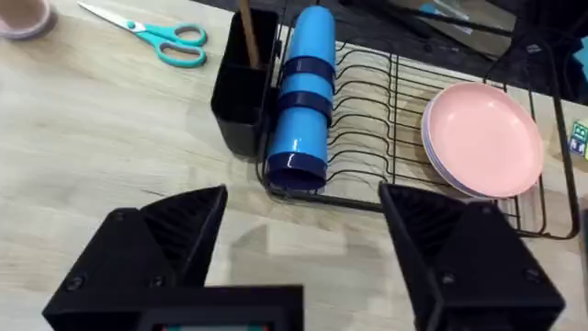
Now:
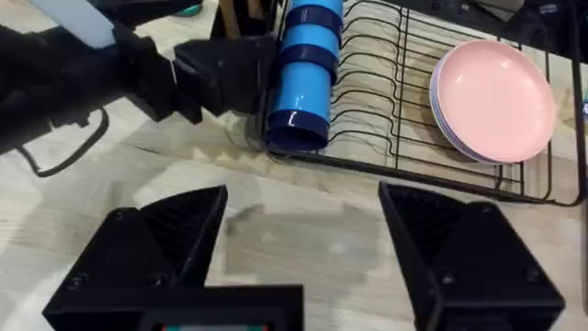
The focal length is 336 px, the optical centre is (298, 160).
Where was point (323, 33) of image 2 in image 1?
[317, 80]
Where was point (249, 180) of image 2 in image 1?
[250, 220]
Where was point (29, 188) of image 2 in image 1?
[35, 232]
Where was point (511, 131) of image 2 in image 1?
[502, 167]
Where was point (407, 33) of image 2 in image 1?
[397, 78]
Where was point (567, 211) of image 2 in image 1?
[563, 244]
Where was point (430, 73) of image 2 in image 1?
[421, 113]
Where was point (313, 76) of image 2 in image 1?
[310, 120]
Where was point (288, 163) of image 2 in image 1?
[289, 202]
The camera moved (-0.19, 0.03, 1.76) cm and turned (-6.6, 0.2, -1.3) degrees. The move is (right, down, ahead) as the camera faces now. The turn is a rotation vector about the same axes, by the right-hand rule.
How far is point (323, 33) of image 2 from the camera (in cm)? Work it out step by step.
Same point in image 1: (317, 80)
Lens distortion: small
Without the rotation = (317, 80) rotated by (6.6, -0.2, 1.3) degrees = (319, 38)
Shift in y = 38 - 33 = 5 px, too small to triangulate
Estimated depth: about 38.8 cm
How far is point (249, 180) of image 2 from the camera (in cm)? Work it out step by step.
Same point in image 1: (250, 220)
Lens distortion: small
Without the rotation = (250, 220) rotated by (6.6, -0.2, 1.3) degrees = (249, 180)
Shift in x = 249 - 249 = 0 px, too small to triangulate
Estimated depth: about 42.6 cm
